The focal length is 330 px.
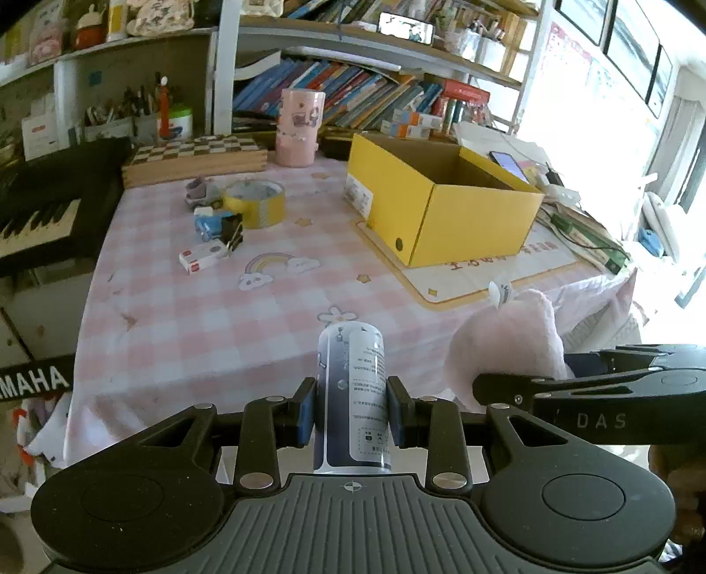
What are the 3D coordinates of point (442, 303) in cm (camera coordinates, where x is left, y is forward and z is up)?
(-10.2, 37.7, 0.1)

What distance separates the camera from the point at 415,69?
2.810 ft

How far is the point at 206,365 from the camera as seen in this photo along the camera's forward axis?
260mm

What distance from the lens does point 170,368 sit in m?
0.249

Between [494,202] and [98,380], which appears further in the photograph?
[494,202]

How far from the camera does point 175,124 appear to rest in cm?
60.4

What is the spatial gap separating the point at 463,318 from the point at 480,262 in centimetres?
13.9

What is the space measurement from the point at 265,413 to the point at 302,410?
0.061 ft

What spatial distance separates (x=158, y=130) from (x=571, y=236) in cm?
103.3

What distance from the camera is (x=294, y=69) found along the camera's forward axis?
66.0 centimetres

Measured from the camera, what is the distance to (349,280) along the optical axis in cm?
38.0

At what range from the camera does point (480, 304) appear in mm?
389

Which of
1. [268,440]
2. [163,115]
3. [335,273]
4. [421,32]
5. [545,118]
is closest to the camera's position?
[268,440]

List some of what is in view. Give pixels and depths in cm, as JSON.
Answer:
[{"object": "table", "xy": [212, 309], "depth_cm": 30.8}]

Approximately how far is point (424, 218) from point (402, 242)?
0.184ft

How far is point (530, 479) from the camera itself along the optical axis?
55 millimetres

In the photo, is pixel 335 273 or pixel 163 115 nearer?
pixel 335 273

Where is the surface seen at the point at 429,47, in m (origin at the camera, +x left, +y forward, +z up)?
(-0.197, 0.665, 0.682)
